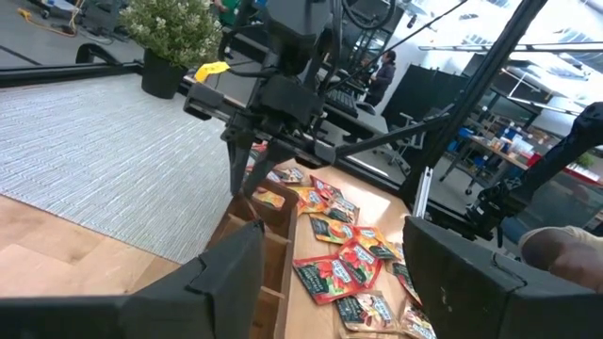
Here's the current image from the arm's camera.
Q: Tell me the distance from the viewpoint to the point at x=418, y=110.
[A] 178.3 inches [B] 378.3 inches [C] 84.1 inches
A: A
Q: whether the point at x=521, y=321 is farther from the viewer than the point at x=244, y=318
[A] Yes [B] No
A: B
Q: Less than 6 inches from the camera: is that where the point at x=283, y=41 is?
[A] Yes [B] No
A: B
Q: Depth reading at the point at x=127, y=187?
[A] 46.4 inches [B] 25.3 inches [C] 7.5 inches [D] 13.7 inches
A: D
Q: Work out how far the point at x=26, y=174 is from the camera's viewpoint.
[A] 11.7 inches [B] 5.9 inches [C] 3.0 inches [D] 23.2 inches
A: A
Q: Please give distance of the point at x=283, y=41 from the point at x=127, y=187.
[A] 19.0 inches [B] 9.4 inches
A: B
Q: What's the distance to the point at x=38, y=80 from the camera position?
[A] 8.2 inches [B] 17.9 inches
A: B
